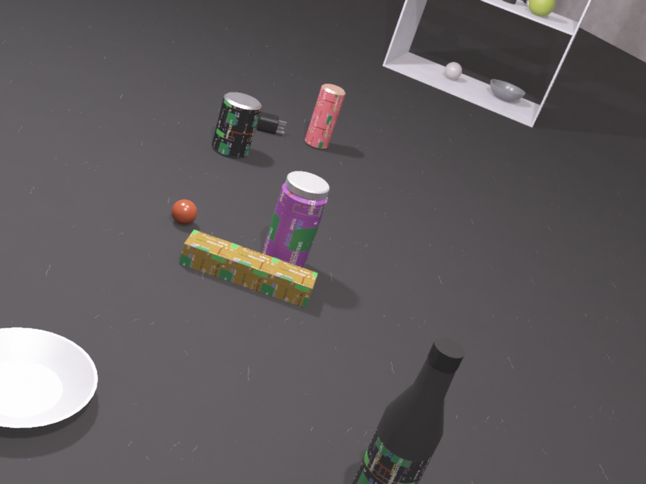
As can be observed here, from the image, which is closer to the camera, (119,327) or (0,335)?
(0,335)

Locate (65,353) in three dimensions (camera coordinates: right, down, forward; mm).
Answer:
(-288, 125, 857)

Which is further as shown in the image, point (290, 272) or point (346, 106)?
point (346, 106)

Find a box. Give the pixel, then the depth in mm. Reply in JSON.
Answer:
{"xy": [248, 268], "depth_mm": 1095}

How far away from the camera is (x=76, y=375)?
838mm

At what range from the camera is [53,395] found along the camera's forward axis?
2.671 ft

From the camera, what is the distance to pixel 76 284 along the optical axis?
3.272ft

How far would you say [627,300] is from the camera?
1472 millimetres

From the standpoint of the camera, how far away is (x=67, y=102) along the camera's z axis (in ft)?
4.854

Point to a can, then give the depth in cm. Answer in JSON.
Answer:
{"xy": [236, 125], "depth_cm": 144.8}

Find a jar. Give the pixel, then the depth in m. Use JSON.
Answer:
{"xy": [296, 218], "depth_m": 1.123}

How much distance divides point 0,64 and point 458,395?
1124mm

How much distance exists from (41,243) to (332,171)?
0.681 meters

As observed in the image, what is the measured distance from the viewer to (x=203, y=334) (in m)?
0.988

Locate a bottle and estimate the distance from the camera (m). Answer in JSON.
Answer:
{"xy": [413, 422], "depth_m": 0.715}

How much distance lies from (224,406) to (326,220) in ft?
1.827

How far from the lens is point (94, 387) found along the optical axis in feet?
2.675

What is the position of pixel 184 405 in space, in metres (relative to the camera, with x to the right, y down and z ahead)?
(-0.157, 0.185, 0.866)

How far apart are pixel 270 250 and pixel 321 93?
0.560 metres

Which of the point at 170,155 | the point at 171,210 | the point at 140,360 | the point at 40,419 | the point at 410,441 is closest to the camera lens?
the point at 410,441

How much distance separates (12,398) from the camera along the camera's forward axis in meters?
0.793
